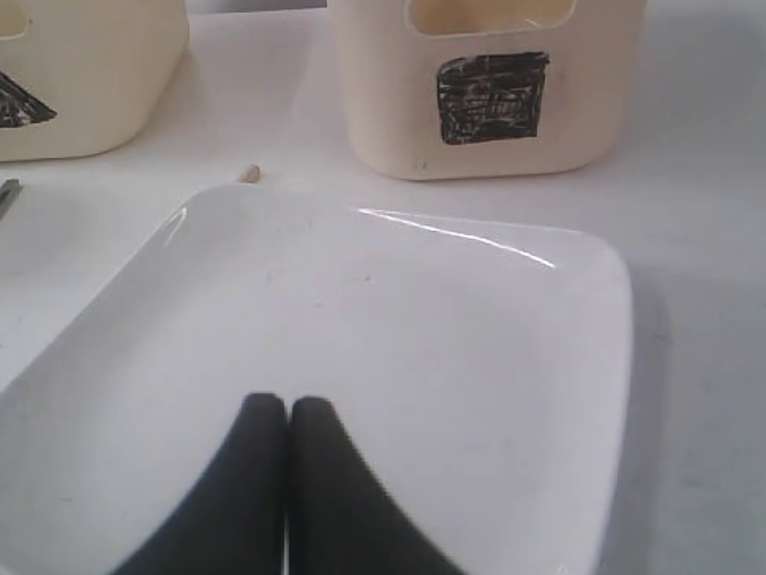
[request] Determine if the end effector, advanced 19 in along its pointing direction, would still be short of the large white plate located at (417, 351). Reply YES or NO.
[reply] NO.
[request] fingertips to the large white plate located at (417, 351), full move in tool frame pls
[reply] Shift 6.0 cm to the right, 9.3 cm down and 19.8 cm forward.
